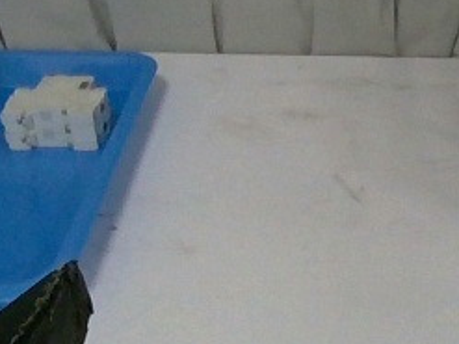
Q: how big is the white terminal block located at (64, 112) lengthwise
Use centimetres. Use a full sentence.
A: From one end to the other, the white terminal block located at (64, 112) is roughly 8.5 centimeters.
